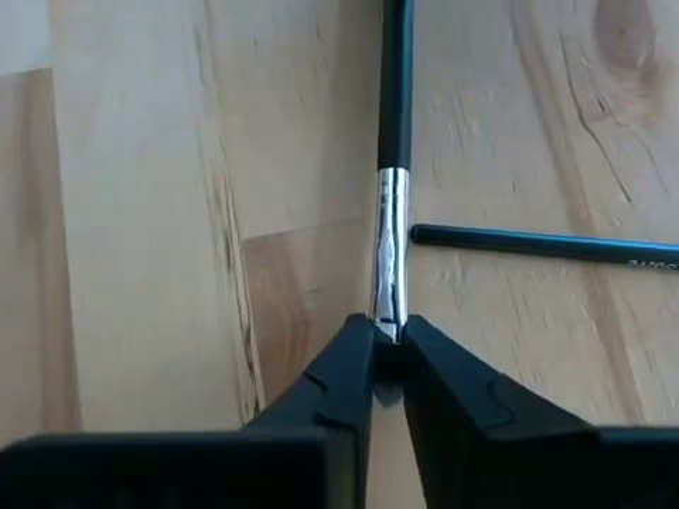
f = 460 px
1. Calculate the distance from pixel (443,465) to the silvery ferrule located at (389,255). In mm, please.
About 37 mm.
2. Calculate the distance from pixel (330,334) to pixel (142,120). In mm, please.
About 62 mm.
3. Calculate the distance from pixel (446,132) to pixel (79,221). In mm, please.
About 79 mm.
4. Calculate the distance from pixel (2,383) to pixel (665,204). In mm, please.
About 144 mm.
